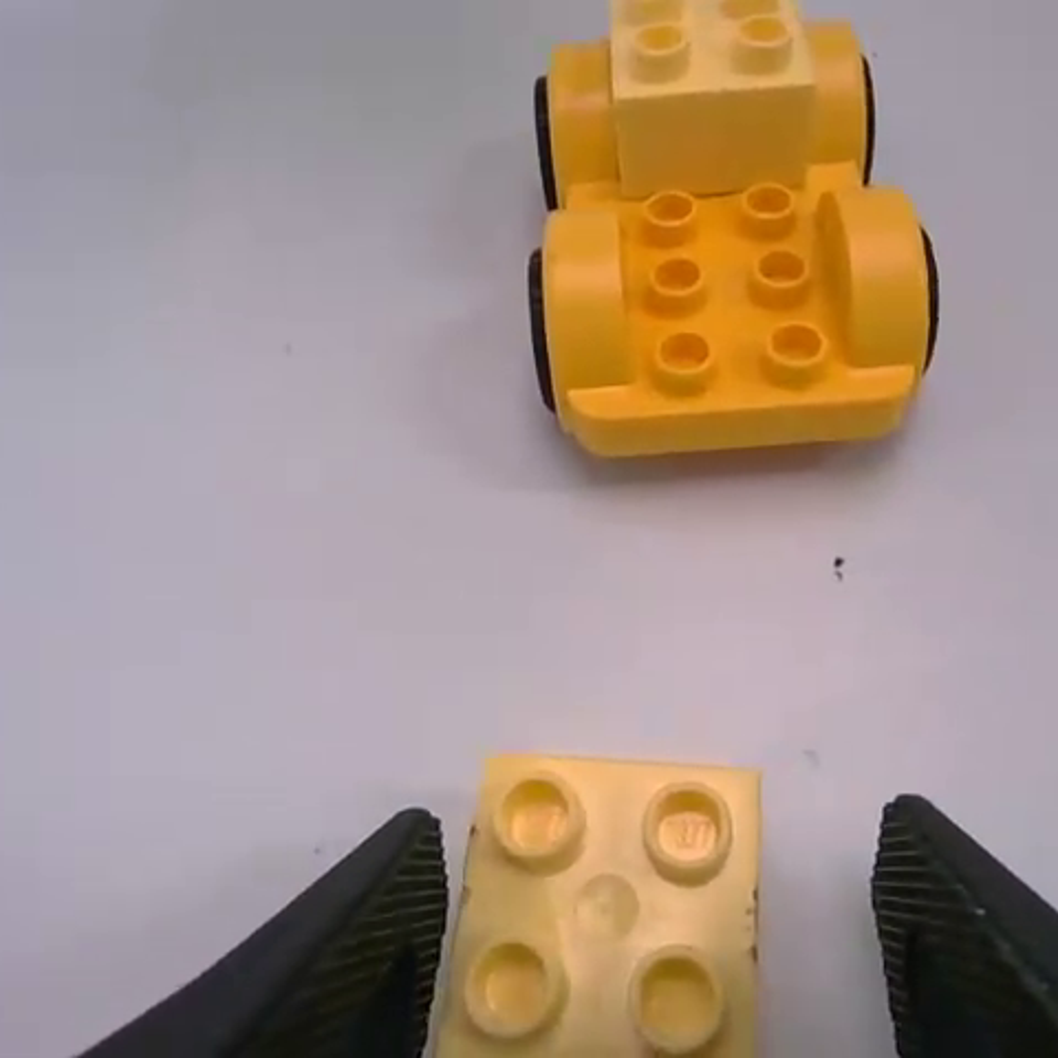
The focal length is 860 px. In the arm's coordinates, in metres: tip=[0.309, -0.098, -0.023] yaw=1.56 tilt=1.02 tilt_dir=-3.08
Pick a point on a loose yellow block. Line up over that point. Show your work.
Loose yellow block: at (607, 904)
Going straight down, the gripper lands at: (662, 849)
Error right in the picture ≈ -0.005 m
Error up in the picture ≈ -0.007 m
Picture right, in the arm's axes = (cos(yaw), sin(yaw)) = (cos(1.56), sin(1.56)) = (0.011, 1.000)
Picture up, in the arm's axes = (-sin(yaw), cos(yaw)) = (-1.000, 0.011)
Move = error right × picture right + error up × picture up = -0.005 × (0.011, 1.000) + (-0.007) × (-1.000, 0.011) = (0.007, -0.005) m
Target = tip + move = (0.309, -0.098) + (0.007, -0.005) = (0.316, -0.103) m
Length of the move = √(0.007² + (-0.005)²) = 0.009 m
Lined up before moving (within 0.02 m)? 0.009 < 0.02, so yes
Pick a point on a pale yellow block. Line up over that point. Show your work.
Pale yellow block: at (710, 113)
Going straight down, the gripper lands at: (662, 849)
Error right in the picture ≈ 0.011 m
Error up in the picture ≈ 0.106 m
Picture right, in the arm's axes = (cos(yaw), sin(yaw)) = (cos(1.56), sin(1.56)) = (0.011, 1.000)
Picture up, in the arm's axes = (-sin(yaw), cos(yaw)) = (-1.000, 0.011)
Move = error right × picture right + error up × picture up = 0.011 × (0.011, 1.000) + 0.106 × (-1.000, 0.011) = (-0.106, 0.012) m
Target = tip + move = (0.309, -0.098) + (-0.106, 0.012) = (0.203, -0.086) m
Length of the move = √((-0.106)² + 0.012²) = 0.107 m
Lined up before moving (within 0.02 m)? 0.107 ≥ 0.02, so no
